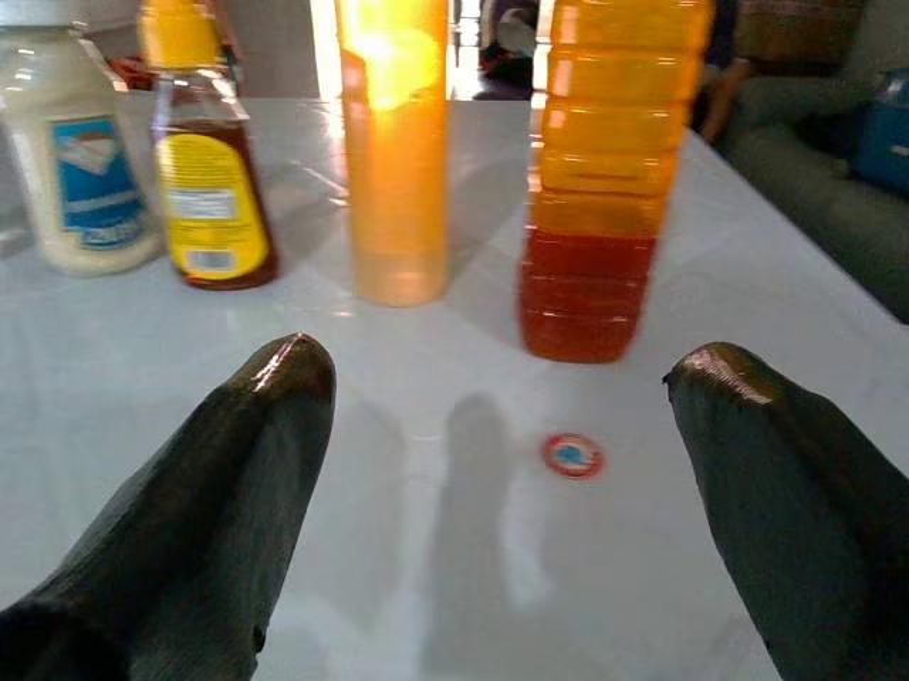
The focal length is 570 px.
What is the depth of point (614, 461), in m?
0.204
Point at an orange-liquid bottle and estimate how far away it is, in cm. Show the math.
Pixel: (611, 169)
Opposite edges: (533, 164), (672, 187)
Size in the image = √((672 − 533)² + (187 − 164)²) = 141 px
Real size ≈ 5.4 cm
Distance from the camera = focal length × real size / size in the image = 570 × 5.4 / 141 = 21.8 cm
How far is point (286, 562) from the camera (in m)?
0.082
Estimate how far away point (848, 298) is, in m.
0.308
